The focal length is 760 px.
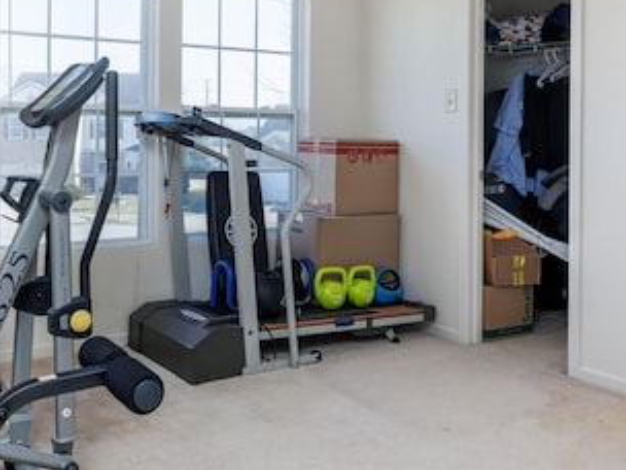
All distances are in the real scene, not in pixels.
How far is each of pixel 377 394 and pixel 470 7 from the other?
2.11 metres

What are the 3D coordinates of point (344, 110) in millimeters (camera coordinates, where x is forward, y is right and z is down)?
(4729, 193, -786)

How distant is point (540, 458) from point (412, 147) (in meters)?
2.15

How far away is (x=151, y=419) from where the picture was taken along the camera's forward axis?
9.82 ft

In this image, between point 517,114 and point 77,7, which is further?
point 517,114

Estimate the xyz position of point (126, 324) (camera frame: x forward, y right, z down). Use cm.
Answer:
(397, -99, 47)

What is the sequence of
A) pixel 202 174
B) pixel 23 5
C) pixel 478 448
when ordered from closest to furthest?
pixel 478 448
pixel 23 5
pixel 202 174

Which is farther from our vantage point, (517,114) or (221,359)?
(517,114)

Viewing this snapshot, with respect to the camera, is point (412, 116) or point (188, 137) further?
point (412, 116)

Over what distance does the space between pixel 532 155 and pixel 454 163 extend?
0.64 metres

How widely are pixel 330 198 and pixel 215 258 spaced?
2.70 ft

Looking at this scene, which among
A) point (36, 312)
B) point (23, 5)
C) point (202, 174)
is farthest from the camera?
point (202, 174)

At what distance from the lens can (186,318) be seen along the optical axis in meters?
3.68

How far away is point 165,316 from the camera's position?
375 cm

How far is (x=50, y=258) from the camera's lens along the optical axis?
238 cm

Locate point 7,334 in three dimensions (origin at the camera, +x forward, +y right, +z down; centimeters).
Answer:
(359, -148, 48)

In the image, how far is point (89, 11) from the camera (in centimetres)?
372

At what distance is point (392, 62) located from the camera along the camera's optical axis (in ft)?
15.1

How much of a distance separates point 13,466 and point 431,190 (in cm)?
276

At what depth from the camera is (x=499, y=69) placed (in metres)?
5.12

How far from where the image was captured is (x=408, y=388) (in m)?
3.54

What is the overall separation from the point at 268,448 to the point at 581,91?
2.18 m

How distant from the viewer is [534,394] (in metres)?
3.53
